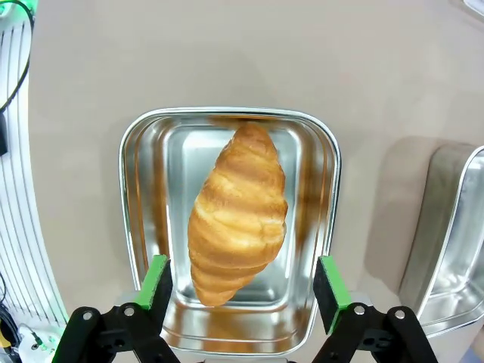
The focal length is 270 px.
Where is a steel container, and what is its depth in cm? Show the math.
Location: (144, 174)
Opposite edges: (124, 229), (331, 236)
Apparent size = sqrt((331 - 124)^2 + (236 - 229)^2) = 207 px
Real size ≈ 12.7 cm
Depth = focal length * real size / apparent size = 270 * 12.7 / 207 = 16.6 cm
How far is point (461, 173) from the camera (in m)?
0.149
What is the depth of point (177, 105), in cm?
19.4
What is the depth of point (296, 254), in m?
0.214
